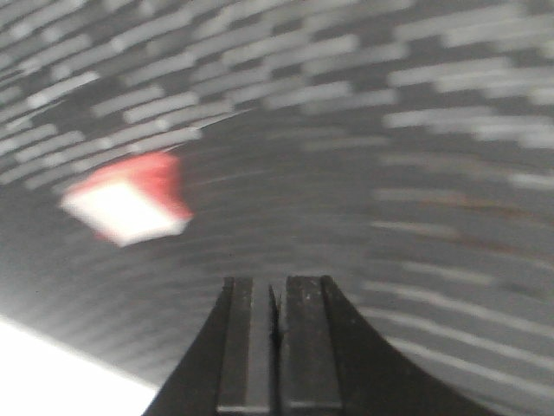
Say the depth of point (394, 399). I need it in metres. 0.064 metres.
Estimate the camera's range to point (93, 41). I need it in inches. 7.7 inches.
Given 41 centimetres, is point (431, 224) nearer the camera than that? Yes.
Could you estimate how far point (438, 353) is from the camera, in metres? 0.195 metres.
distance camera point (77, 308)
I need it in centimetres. 31.4 centimetres.
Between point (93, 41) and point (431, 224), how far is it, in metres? 0.166 metres.
